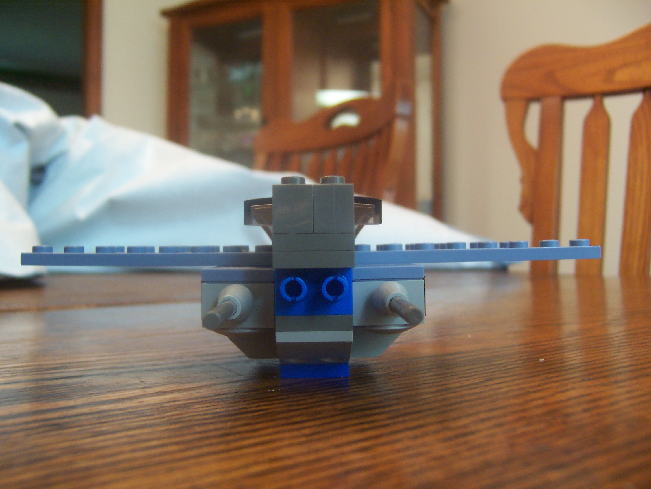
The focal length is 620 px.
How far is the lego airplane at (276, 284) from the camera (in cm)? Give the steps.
Endpoints: (21, 255), (599, 252)
True span ≈ 14.8 cm
Span in pixels = √((599 − 21)² + (255 − 252)²) = 578 px
Depth = focal length × true span / span in pixels = 620 × 14.8 / 578 = 15.9 cm
